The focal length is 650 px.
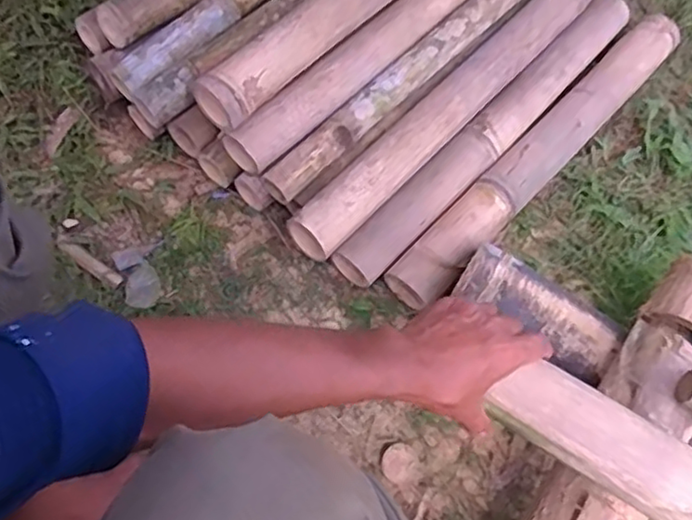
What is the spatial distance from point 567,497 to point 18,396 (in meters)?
0.472

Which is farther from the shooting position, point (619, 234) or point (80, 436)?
point (619, 234)

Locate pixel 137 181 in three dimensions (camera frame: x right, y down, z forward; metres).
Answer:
(-0.276, -0.103, 0.847)

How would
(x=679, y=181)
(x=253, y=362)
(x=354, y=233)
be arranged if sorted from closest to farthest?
(x=253, y=362) → (x=354, y=233) → (x=679, y=181)

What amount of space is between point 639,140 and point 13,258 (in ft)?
2.797

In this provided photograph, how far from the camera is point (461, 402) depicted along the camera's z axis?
20.34 inches

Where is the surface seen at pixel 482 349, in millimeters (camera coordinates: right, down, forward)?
(108, 70, 520)

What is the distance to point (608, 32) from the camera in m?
0.951

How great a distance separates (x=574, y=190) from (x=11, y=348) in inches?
30.27

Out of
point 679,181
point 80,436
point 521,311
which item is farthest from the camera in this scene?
point 679,181

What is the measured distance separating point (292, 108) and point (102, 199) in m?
0.274

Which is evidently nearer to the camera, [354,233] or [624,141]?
[354,233]

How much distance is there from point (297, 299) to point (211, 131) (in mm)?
235

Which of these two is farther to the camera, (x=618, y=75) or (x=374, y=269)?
(x=618, y=75)

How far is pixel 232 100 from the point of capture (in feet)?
2.352

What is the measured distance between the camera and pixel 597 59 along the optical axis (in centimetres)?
96.4

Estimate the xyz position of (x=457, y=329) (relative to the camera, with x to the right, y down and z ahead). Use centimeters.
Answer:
(8.9, 5.6, 52.3)

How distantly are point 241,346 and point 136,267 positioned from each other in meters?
0.439

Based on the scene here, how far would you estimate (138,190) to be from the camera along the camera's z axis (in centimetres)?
84.0

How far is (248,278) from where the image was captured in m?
0.805

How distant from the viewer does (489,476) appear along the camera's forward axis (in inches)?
28.00

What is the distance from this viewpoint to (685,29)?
40.63 inches

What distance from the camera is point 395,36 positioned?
0.835 meters
